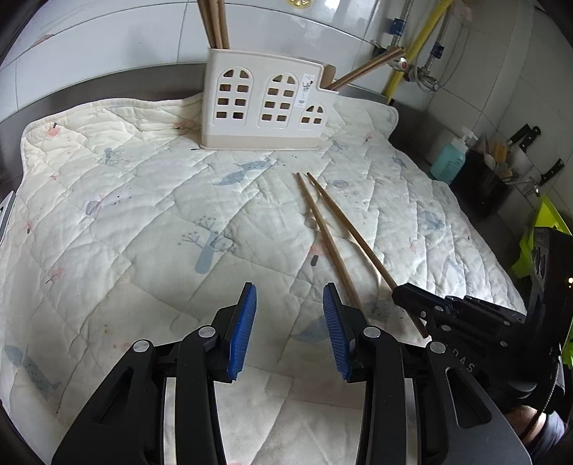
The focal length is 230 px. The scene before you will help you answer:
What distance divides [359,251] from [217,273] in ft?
0.451

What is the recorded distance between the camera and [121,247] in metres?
0.158

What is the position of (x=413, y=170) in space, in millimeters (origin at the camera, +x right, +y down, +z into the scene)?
(272, -135, 419)

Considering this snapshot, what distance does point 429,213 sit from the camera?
1.022 ft

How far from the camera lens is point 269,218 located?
22.3 cm

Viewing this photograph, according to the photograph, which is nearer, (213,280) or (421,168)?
(213,280)

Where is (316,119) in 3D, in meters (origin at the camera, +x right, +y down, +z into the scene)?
(0.046, -0.172, 0.312)

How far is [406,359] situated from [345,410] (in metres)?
0.098

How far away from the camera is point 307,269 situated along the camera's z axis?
19.2 cm

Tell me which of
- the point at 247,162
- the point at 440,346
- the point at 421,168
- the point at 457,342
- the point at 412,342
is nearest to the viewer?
the point at 440,346

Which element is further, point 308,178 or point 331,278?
point 308,178

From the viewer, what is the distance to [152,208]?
7.66 inches

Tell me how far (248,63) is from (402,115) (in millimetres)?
441

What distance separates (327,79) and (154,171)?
0.947 ft

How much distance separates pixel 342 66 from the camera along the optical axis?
13.82 inches

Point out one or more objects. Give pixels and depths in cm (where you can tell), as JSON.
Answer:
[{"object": "green rack", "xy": [546, 214]}, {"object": "quilted mat", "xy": [124, 215], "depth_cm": 17.9}, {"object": "held chopstick", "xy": [352, 228], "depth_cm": 23.5}, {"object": "holder", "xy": [263, 106], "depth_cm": 26.4}, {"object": "knife block", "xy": [482, 186]}]

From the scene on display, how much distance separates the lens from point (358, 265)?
208mm

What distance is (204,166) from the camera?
258 mm
